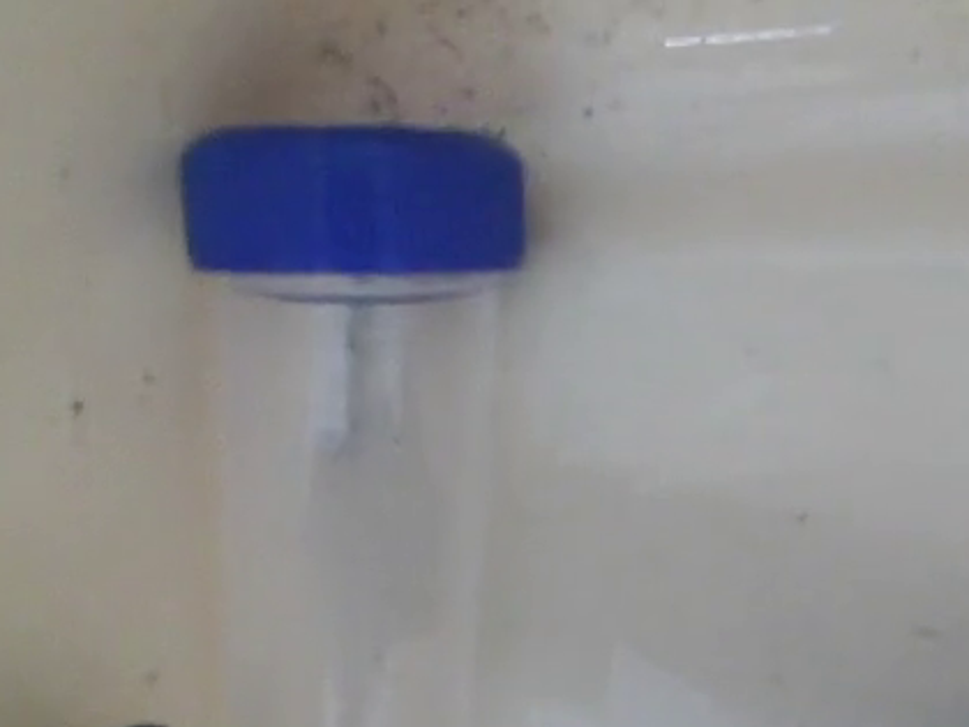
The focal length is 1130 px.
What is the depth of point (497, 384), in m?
0.123
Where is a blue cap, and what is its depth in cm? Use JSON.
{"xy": [372, 201], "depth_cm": 9.5}
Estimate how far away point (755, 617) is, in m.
0.122
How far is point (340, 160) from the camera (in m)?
0.094
